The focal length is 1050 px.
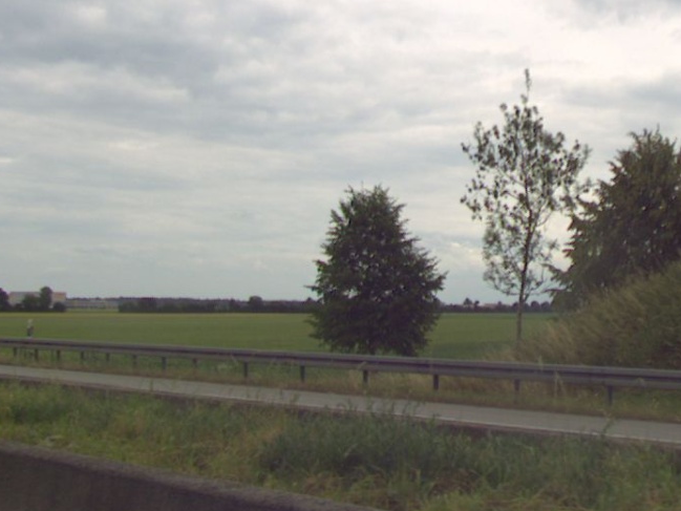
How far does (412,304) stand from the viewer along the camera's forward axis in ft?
121

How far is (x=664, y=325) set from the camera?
71.3 ft

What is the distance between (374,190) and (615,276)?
9498mm

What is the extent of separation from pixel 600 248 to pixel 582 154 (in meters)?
8.85

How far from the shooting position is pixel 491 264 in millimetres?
28111

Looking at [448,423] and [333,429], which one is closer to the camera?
[333,429]

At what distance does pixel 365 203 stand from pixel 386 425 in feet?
74.4

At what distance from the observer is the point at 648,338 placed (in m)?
21.6

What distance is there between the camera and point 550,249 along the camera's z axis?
28.3 meters

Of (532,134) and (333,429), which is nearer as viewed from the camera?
(333,429)

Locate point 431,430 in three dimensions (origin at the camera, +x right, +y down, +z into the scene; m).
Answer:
(1.26, 2.29, 14.00)

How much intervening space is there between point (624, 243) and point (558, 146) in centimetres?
862

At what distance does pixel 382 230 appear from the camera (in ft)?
120

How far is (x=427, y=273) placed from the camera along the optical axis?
122 feet

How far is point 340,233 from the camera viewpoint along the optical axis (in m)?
37.3

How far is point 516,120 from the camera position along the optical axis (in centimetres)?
2834

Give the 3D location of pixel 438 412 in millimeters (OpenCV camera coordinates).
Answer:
(1679, 2569, 17496)

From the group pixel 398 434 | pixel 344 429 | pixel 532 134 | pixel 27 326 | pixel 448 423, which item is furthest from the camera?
pixel 27 326

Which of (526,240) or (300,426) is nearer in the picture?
(300,426)

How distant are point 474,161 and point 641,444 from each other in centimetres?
1650

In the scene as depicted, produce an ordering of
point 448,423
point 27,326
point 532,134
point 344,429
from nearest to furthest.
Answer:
point 344,429
point 448,423
point 532,134
point 27,326

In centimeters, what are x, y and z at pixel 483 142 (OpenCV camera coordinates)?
(387, -293, 2785)

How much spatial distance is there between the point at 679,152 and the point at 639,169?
4.85 feet
